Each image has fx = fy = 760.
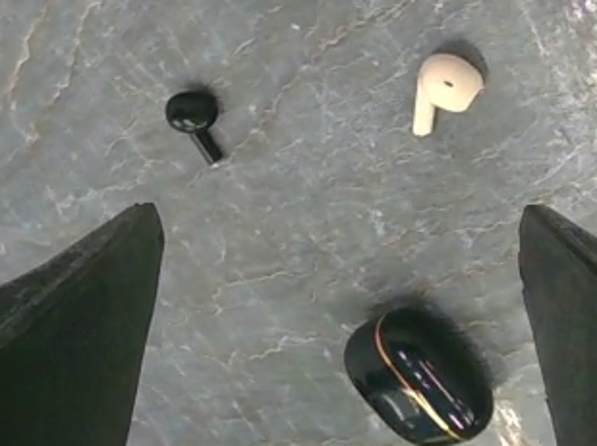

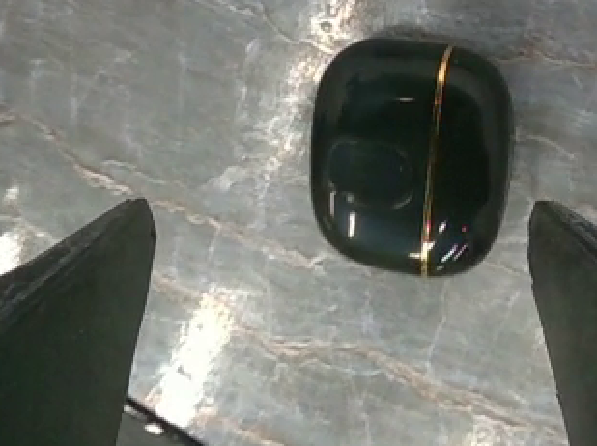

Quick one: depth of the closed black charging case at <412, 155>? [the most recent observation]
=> 6.2 inches
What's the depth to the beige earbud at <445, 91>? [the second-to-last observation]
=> 8.4 inches
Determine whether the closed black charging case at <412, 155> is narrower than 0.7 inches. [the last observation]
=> no
